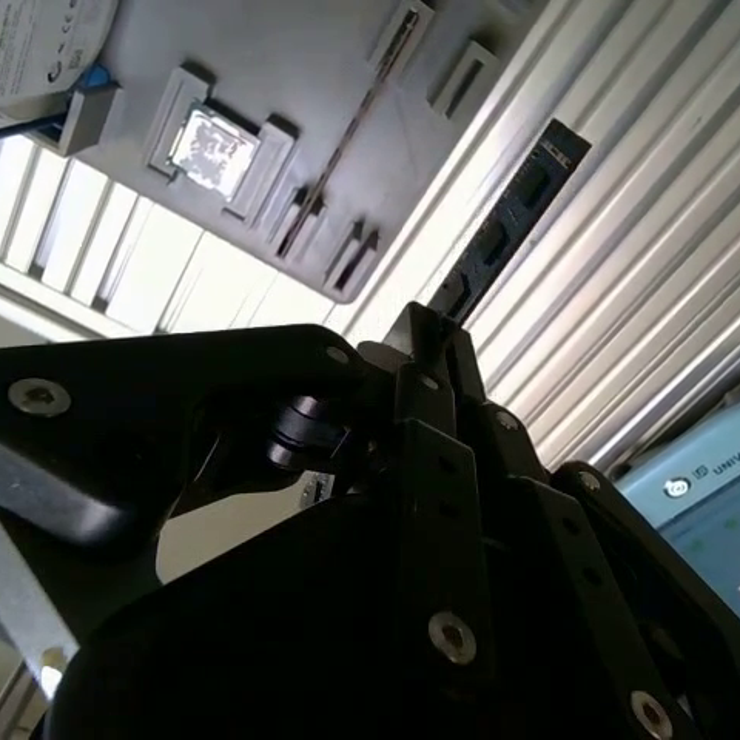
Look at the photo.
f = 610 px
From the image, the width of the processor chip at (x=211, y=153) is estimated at 37 millimeters.
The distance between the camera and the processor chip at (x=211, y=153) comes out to 308 millimeters.
